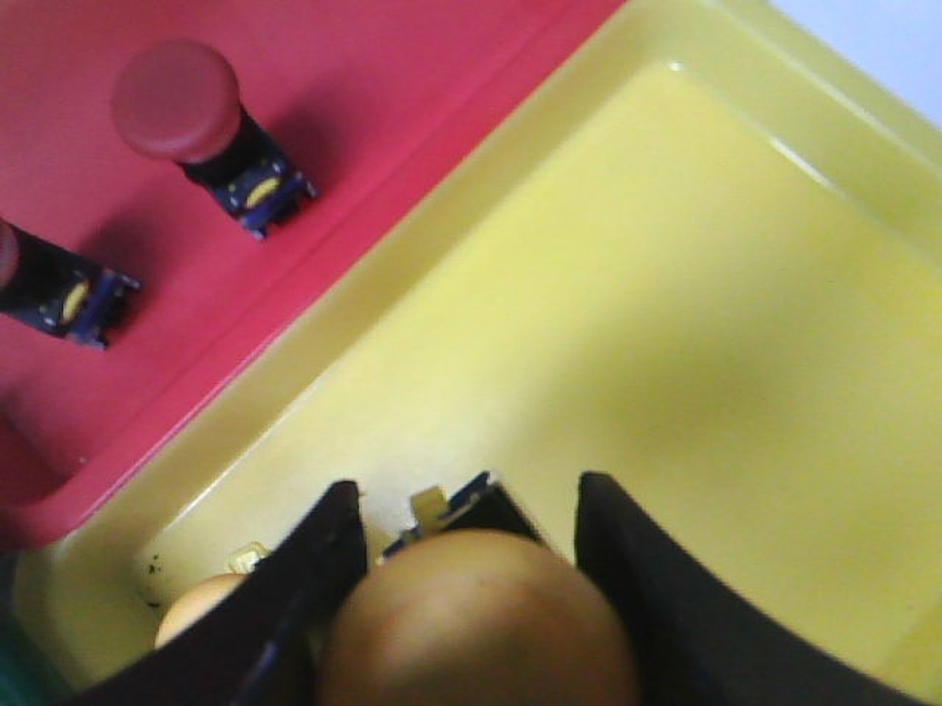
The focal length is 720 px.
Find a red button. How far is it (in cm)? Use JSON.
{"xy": [174, 102], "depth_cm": 21.1}
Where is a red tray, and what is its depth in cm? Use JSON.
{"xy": [377, 91], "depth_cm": 29.0}
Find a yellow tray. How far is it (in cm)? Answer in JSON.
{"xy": [668, 287], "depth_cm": 26.2}
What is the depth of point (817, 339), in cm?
25.4
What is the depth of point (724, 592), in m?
0.081
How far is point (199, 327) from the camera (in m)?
0.276
